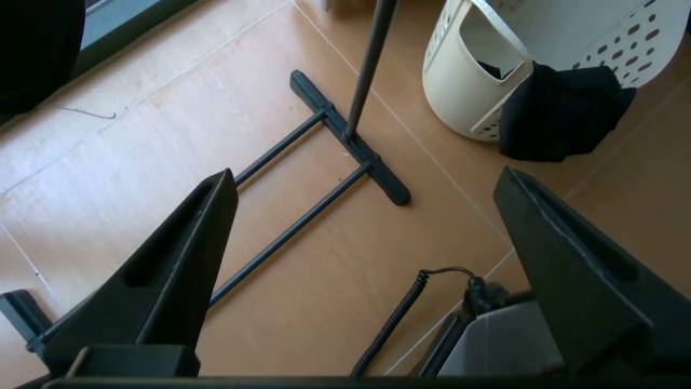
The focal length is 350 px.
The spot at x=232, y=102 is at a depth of 84.1 centimetres.
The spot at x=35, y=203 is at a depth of 76.9 centimetres.
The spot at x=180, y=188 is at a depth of 79.4 centimetres.
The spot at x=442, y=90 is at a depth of 75.8 centimetres.
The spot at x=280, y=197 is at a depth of 80.8 centimetres.
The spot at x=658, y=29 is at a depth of 65.4 centimetres.
